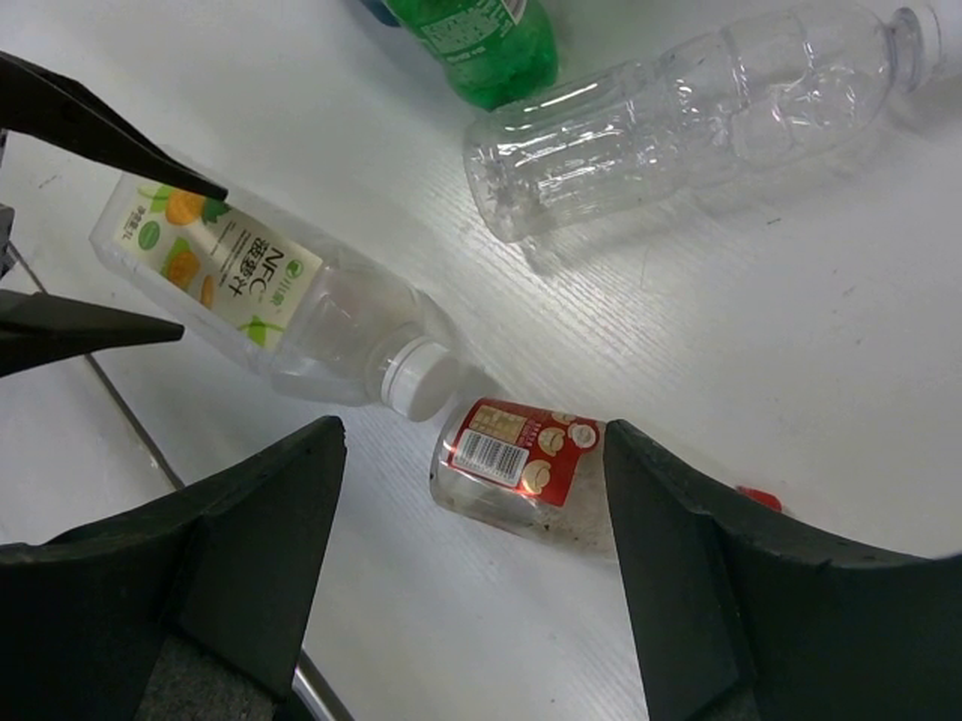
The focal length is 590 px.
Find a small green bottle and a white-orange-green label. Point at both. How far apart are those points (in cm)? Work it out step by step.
Small green bottle: pixel (496, 51), depth ≈ 27.6 cm
White-orange-green label: pixel (248, 274), depth ≈ 28.7 cm
Offset across the image ≈ 15.9 cm
Depth offset = 28.7 - 27.6 = 1.1 cm
Distance = √(offset across the image² + depth offset²) = √(15.9² + 1.1²) = 15.9 cm
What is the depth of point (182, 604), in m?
0.07
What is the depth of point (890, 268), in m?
0.26
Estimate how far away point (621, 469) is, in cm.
12.7
